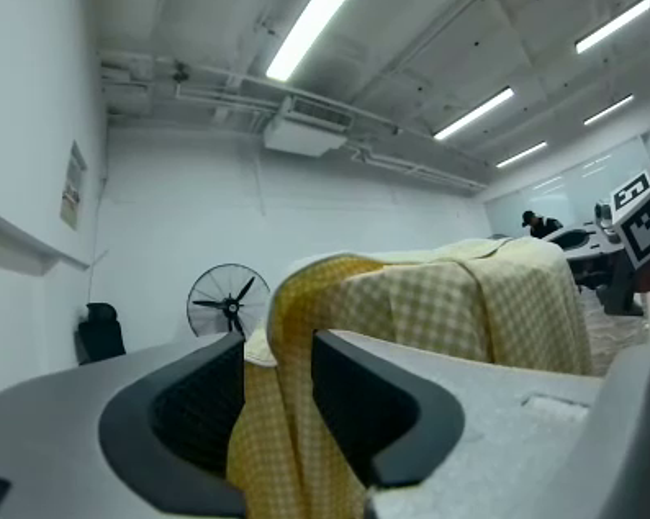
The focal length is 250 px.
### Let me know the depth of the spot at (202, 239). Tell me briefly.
Looks like 7.8 ft.

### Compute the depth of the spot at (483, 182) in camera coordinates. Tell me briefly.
About 20.5 ft from the camera.

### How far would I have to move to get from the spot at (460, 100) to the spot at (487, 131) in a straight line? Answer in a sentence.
I'd say 6.2 ft.

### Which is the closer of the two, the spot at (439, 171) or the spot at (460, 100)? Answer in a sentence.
The spot at (460, 100) is nearer.

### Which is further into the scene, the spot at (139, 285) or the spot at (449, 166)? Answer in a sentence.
The spot at (449, 166) is farther.

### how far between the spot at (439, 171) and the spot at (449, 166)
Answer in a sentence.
They're about 4.0 ft apart.

